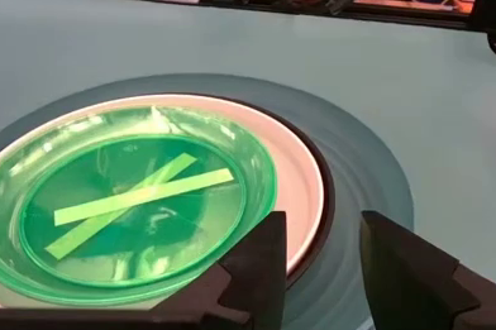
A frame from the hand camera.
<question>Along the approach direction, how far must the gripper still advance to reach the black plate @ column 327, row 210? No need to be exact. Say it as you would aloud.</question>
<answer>Ten centimetres.</answer>
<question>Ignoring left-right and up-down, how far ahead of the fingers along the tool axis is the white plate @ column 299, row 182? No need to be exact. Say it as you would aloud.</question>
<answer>Thirteen centimetres.</answer>
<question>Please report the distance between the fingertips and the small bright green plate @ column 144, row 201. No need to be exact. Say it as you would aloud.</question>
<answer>Fifteen centimetres.</answer>
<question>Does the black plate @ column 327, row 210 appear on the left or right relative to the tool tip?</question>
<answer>Right.</answer>
